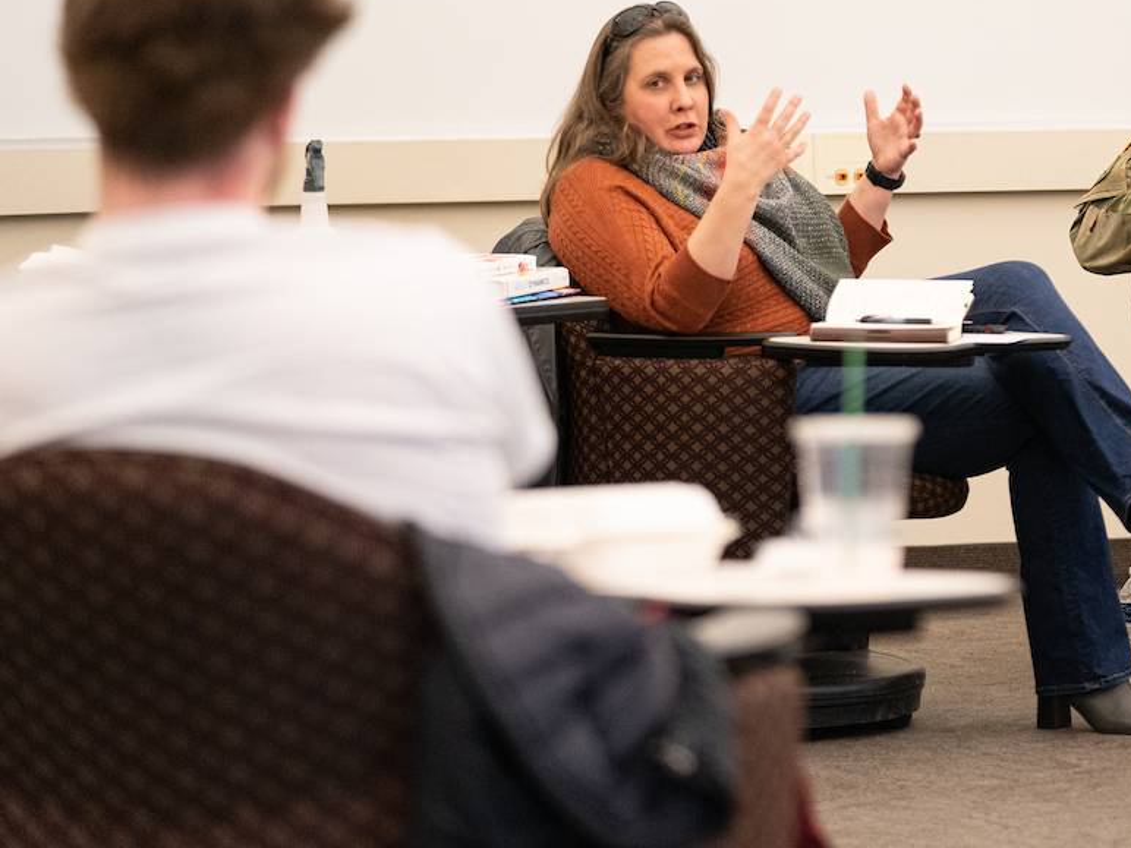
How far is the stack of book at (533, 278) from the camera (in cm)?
703.5
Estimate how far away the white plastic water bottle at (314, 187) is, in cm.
711.3
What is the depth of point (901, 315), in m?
6.879
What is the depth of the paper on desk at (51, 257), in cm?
627.0
